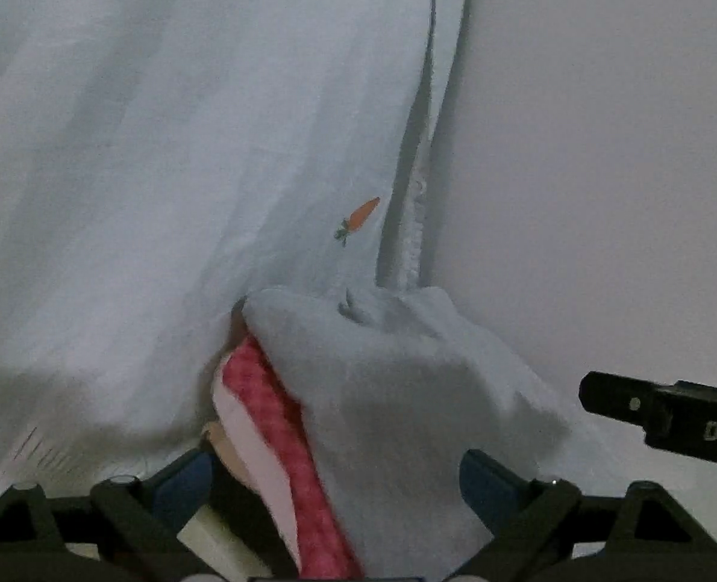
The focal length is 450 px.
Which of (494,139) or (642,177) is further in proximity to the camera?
(494,139)

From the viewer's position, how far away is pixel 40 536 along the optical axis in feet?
0.19

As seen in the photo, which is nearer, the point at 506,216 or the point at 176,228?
the point at 176,228

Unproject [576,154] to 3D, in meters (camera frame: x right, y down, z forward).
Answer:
(0.179, -0.117, 0.330)

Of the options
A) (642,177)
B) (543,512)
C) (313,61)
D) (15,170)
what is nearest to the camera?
(543,512)

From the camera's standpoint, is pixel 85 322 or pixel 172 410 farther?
pixel 172 410

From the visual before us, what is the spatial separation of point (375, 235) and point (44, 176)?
0.33 m

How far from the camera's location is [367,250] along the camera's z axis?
48.4 cm

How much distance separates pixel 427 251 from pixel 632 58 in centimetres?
28.8

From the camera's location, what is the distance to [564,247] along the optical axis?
1.177 feet

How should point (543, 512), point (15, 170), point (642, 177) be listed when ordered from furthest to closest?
1. point (642, 177)
2. point (15, 170)
3. point (543, 512)

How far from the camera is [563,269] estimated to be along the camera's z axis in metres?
0.36

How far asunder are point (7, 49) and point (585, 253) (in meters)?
0.45

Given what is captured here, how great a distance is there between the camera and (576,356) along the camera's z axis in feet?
1.20

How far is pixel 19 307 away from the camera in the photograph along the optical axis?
0.873ft

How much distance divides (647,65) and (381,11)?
229mm

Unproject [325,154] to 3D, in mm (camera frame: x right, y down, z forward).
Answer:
(-29, -127, 405)

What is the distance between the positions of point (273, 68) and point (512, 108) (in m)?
0.20

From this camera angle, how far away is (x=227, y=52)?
0.29 metres

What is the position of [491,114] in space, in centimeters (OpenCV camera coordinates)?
(12.1, -16.3, 37.8)

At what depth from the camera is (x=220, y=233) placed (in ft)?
1.21

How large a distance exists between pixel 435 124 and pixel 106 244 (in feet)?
1.04

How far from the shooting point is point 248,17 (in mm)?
283
